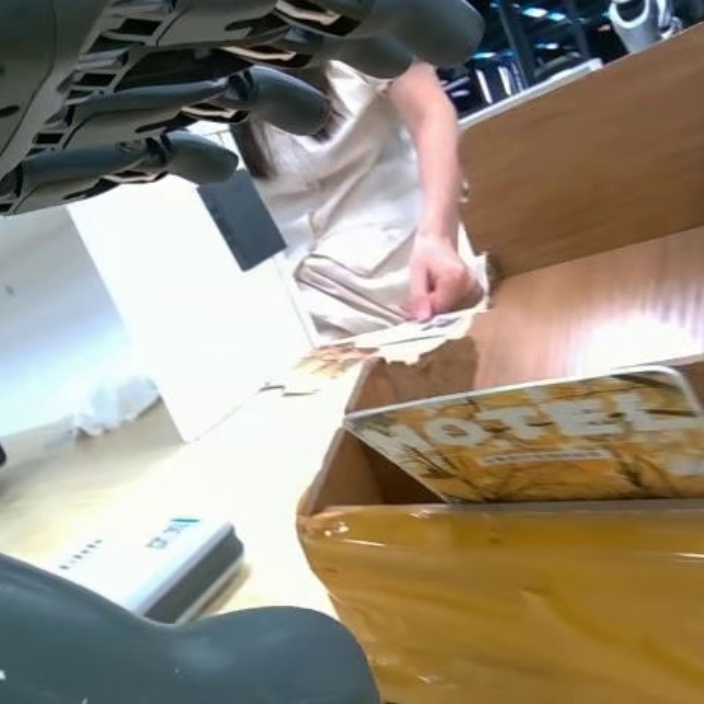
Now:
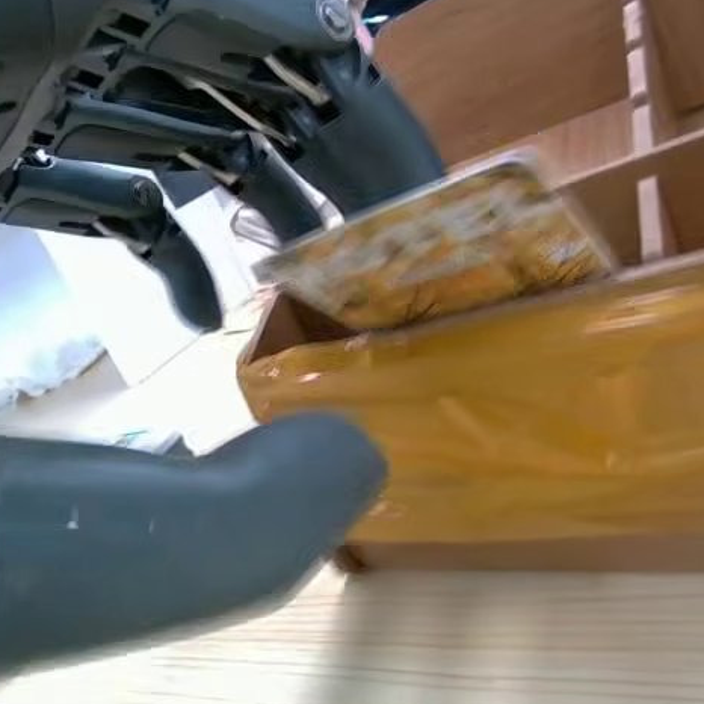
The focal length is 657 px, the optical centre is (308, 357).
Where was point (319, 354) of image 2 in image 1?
[392, 519]
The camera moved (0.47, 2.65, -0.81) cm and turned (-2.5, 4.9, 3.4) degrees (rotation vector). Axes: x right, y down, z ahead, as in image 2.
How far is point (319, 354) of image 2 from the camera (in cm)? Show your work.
Match in image 1: (392, 519)
Lens distortion: small
With the camera's turn undone = (392, 519) rotated by (2.5, -4.9, -3.4) degrees = (343, 484)
Disparity in y = 484 - 354 = 130 px
Pixels from centre = 484 - 357 = 127 px
Depth = (focal length × move down - pixels from centre × move ahead) / disparity = (657 × 2.65 - 127 × (-0.81)) / 130 = (1741.05 - (-102.87)) / 130 = 1843.92 / 130 = 14.2 cm
